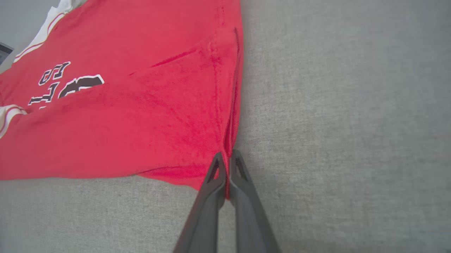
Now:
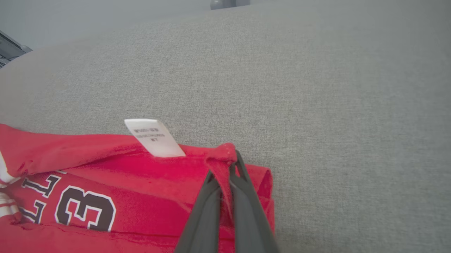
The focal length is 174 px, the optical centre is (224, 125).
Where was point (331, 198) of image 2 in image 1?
[353, 74]
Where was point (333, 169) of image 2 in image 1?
[351, 42]
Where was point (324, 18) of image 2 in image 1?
out of view
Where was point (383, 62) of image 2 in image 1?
out of view
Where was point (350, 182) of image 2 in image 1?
[376, 51]
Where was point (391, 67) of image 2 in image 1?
out of view
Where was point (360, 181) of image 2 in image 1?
[391, 46]
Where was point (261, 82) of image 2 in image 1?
out of view
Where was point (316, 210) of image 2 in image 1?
[335, 93]
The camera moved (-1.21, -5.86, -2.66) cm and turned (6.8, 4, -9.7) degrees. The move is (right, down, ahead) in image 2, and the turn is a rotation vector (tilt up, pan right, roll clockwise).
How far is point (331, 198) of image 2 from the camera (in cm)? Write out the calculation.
Match in image 1: (353, 74)
Lens distortion: small
Without the rotation = (353, 74) rotated by (-6.8, -4, 9.7) degrees = (337, 117)
Shift in y = 117 - 198 = -81 px
Pixels from centre = 117 - 125 = -8 px
Depth = (focal length × move down - pixels from centre × move ahead) / shift = (174 × (-5.86) - (-8) × (-2.66)) / (-81) = (-1019.64 - 21.28) / (-81) = -1040.92 / (-81) = 12.9 cm
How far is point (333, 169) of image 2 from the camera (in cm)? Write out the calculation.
Match in image 1: (351, 42)
Lens distortion: small
Without the rotation = (351, 42) rotated by (-6.8, -4, 9.7) degrees = (338, 88)
Shift in y = 88 - 169 = -81 px
Pixels from centre = 88 - 125 = -37 px
Depth = (focal length × move down - pixels from centre × move ahead) / shift = (174 × (-5.86) - (-37) × (-2.66)) / (-81) = (-1019.64 - 98.42) / (-81) = -1118.06 / (-81) = 13.8 cm
